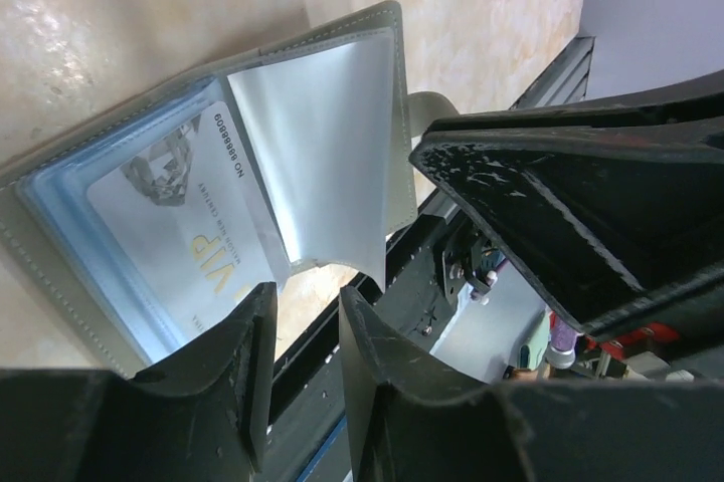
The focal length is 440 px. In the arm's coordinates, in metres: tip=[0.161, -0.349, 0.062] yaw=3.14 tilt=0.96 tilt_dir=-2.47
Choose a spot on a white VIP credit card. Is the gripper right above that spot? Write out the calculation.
White VIP credit card: pixel (173, 230)
Where the gripper would land: (235, 269)
Gap right in the image ≈ -0.026 m
Gap up in the image ≈ 0.023 m
Image right, in the arm's axes = (cos(yaw), sin(yaw)) = (cos(3.14), sin(3.14)) = (-1.000, 0.002)
Image up, in the arm's axes = (-sin(yaw), cos(yaw)) = (-0.002, -1.000)
Move = gap right * image right + gap up * image up = -0.026 * (-1.000, 0.002) + 0.023 * (-0.002, -1.000) = (0.026, -0.023) m
Goal = tip + move = (0.161, -0.349) + (0.026, -0.023) = (0.187, -0.372) m
Length of the move = sqrt(0.026^2 + (-0.023)^2) = 0.035 m
Lined up (within 0.02 m)? 0.035 >= 0.02, so no
